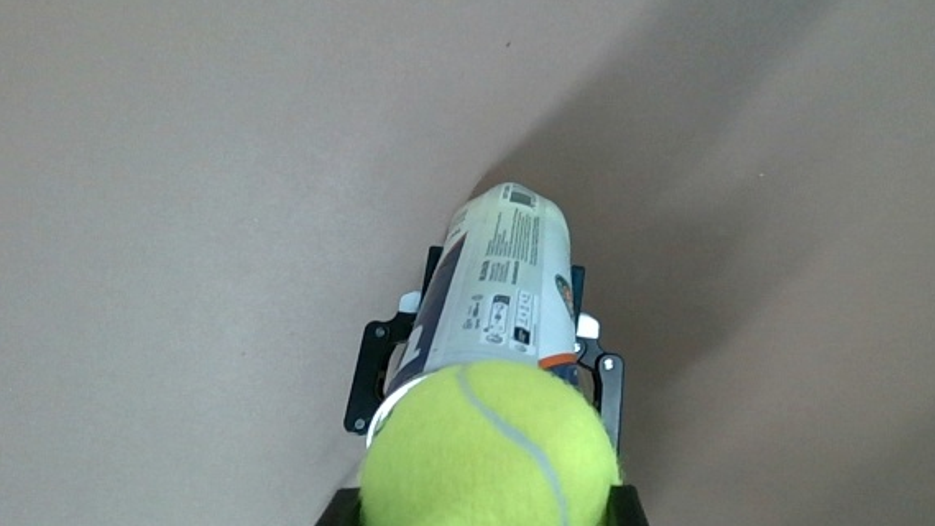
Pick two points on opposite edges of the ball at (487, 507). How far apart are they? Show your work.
Physical size: about 5.6 cm
Endpoints: (362, 507), (605, 507)
Size in pixels = 605 - 362 = 243 px
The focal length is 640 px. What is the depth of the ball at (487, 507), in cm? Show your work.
Distance from the camera = focal length * physical size / size in pixels = 640 * 5.6 / 243 = 14.7 cm
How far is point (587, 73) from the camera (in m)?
0.363
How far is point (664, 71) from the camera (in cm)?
36.2
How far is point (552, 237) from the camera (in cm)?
30.9
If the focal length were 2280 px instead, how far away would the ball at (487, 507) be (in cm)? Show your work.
Distance from the camera = focal length * physical size / size in pixels = 2280 * 5.6 / 243 = 52.5 cm
